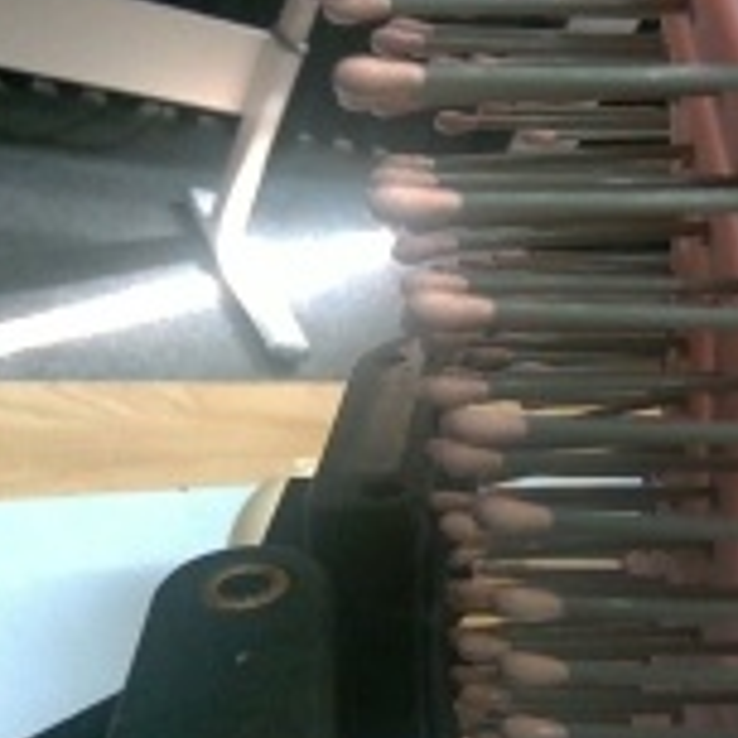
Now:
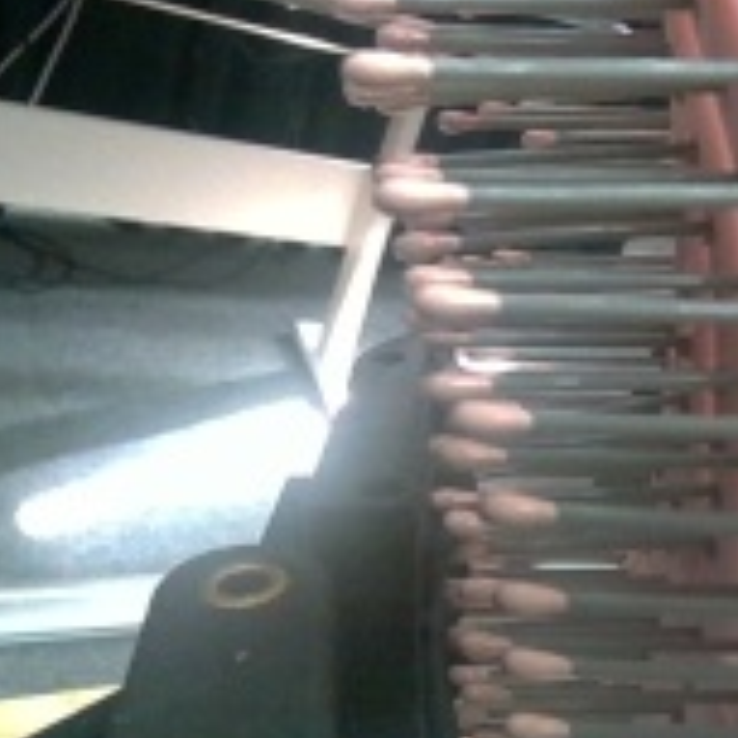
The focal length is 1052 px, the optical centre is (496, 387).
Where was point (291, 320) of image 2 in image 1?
[186, 188]
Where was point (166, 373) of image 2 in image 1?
[59, 230]
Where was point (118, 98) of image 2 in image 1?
out of view
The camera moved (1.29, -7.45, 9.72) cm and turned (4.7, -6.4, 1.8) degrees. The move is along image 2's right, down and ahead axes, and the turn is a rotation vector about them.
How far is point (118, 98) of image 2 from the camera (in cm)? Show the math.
In image 1: out of view, so can't triangulate
Depth: about 172.3 cm
